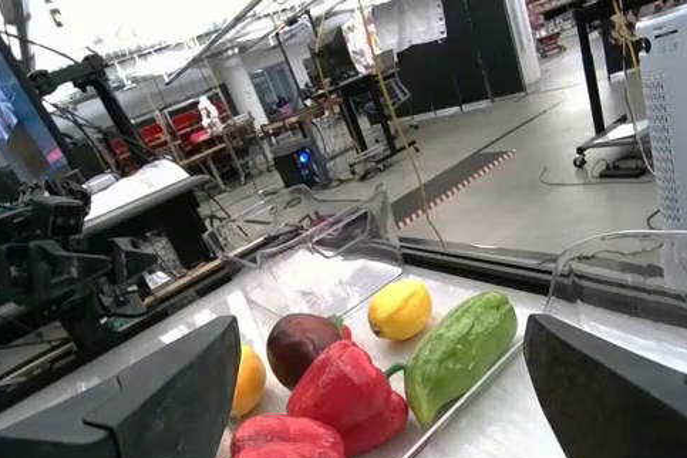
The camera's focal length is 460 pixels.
- Tell me the distance from the viewpoint to the red pepper located at (342, 396). I need it in metres.
- I'd say 0.306 m.
- Would the lemon located at (401, 300) go between two walls 0.047 m apart?
- no
- What distance separates the lemon located at (401, 300) from the camera, in metres?
- Depth: 0.413 m.
